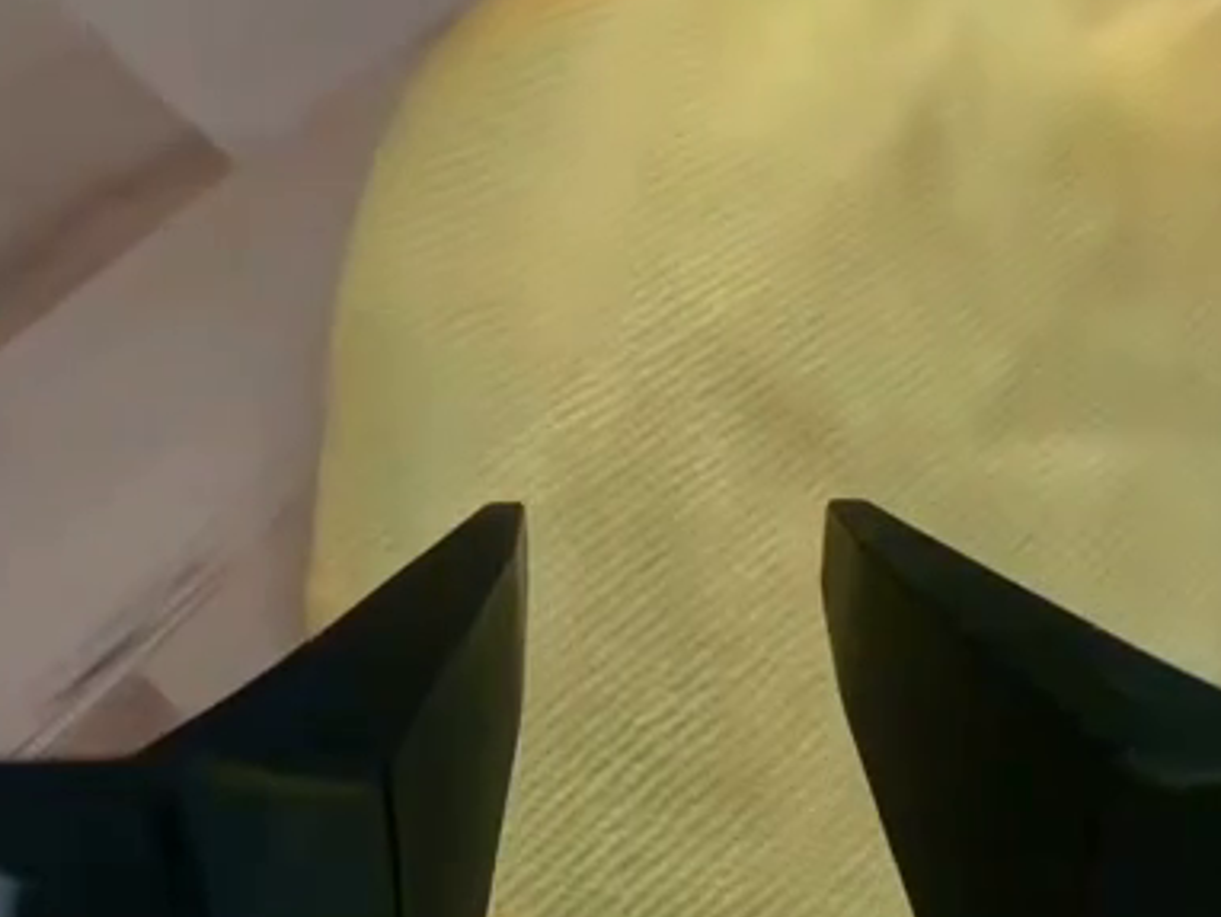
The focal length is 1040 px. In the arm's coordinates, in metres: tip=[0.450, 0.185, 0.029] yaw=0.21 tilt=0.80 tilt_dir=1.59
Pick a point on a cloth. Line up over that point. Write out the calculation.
Cloth: pixel (995, 190)
Spot straight below the gripper: (621, 602)
Error right in the picture ≈ 0.063 m
Error up in the picture ≈ 0.069 m
Picture right, in the arm's axes = (cos(yaw), sin(yaw)) = (cos(0.21), sin(0.21)) = (0.978, 0.208)
Picture up, in the arm's axes = (-sin(yaw), cos(yaw)) = (-0.208, 0.978)
Move = error right × picture right + error up × picture up = 0.063 × (0.978, 0.208) + 0.069 × (-0.208, 0.978) = (0.047, 0.081) m
New position = tip + move = (0.450, 0.185) + (0.047, 0.081) = (0.497, 0.266) m
Distance to move = √(0.047² + 0.081²) = 0.094 m
Lined up to begin with (within 0.02 m)? 0.094 ≥ 0.02, so no
